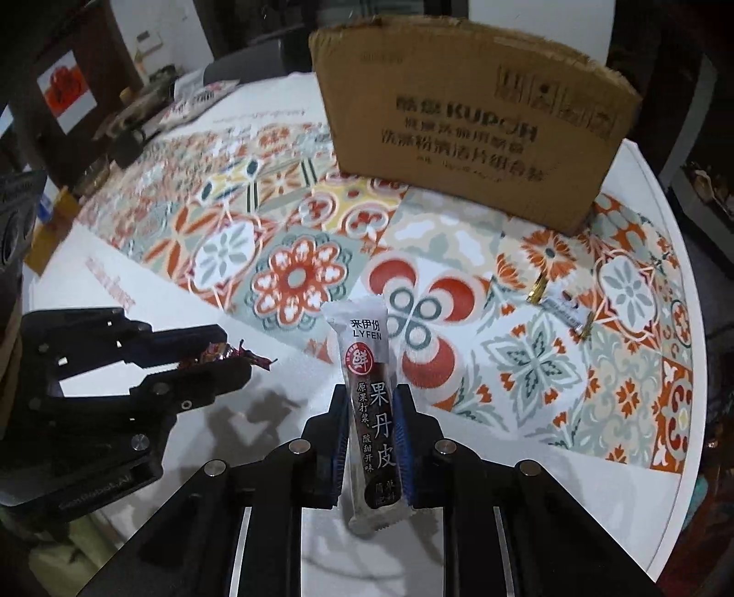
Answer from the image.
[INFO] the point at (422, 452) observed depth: 76 mm
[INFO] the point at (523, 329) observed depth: 175 mm
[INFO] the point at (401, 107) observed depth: 167 mm
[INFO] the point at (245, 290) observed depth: 214 mm
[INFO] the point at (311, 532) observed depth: 135 mm
